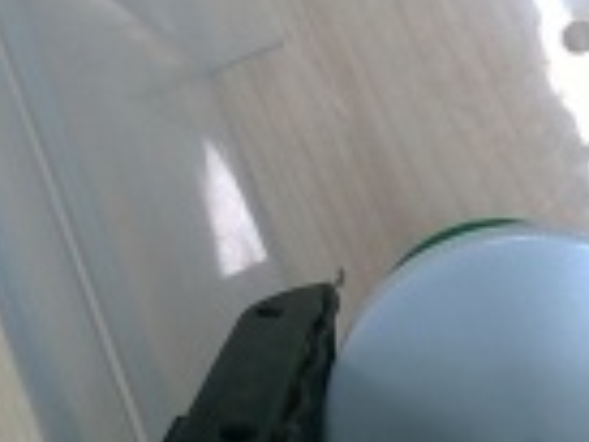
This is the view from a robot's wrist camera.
Quick one: depth of pixel 36,173? Spell it out.
nineteen centimetres
which one closer to camera, pixel 578,392 or pixel 122,272?
pixel 578,392
Camera-to-pixel 350,242 range? Spell it out.
eighteen centimetres
How far off is pixel 268,113 from whoever took this picture? Spell it out.
eighteen centimetres
Work out how far pixel 294,122 is from the camera's viewpoint. Spell it out.
eighteen centimetres
What's the range from the camera to pixel 161,422? Spell it out.
eighteen centimetres
